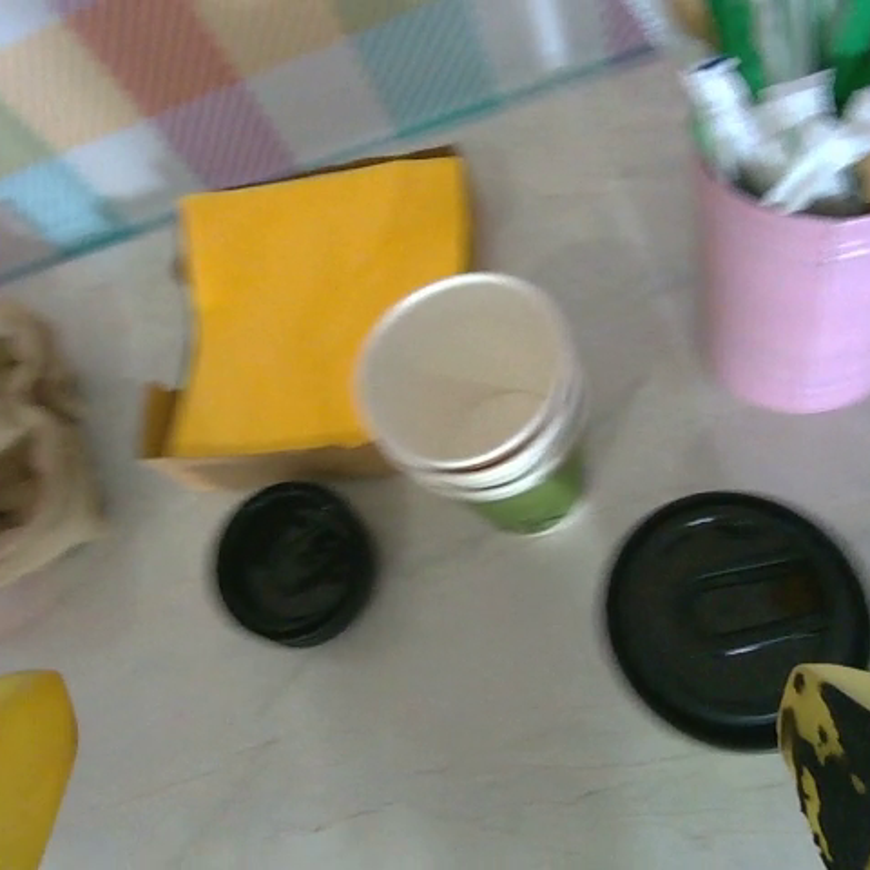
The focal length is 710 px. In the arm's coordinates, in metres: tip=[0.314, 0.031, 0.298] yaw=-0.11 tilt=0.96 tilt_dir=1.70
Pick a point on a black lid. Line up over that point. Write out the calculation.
Black lid: at (731, 589)
Where the gripper would land: (621, 768)
Offset right in the image ~ 0.054 m
Offset up in the image ~ 0.051 m
Image right, in the arm's axes = (cos(yaw), sin(yaw)) = (cos(-0.11), sin(-0.11)) = (0.994, -0.110)
Image up, in the arm's axes = (-sin(yaw), cos(yaw)) = (0.110, 0.994)
Move = offset right * image right + offset up * image up = 0.054 * (0.994, -0.110) + 0.051 * (0.110, 0.994) = (0.059, 0.045) m
Target = tip + move = (0.314, 0.031) + (0.059, 0.045) = (0.373, 0.076) m
Length of the move = sqrt(0.059**2 + 0.045**2) = 0.074 m
Lined up before moving (within 0.02 m)? 0.074 >= 0.02, so no
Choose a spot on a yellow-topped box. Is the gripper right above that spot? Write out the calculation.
Yellow-topped box: at (299, 261)
Where the gripper would land: (621, 768)
Offset right in the image ~ -0.166 m
Offset up in the image ~ 0.313 m
Image right, in the arm's axes = (cos(yaw), sin(yaw)) = (cos(-0.11), sin(-0.11)) = (0.994, -0.110)
Image up, in the arm's axes = (-sin(yaw), cos(yaw)) = (0.110, 0.994)
Move = offset right * image right + offset up * image up = -0.166 * (0.994, -0.110) + 0.313 * (0.110, 0.994) = (-0.131, 0.329) m
Target = tip + move = (0.314, 0.031) + (-0.131, 0.329) = (0.183, 0.360) m
Length of the move = sqrt((-0.131)**2 + 0.329**2) = 0.354 m
Lined up (within 0.02 m)? 0.354 >= 0.02, so no
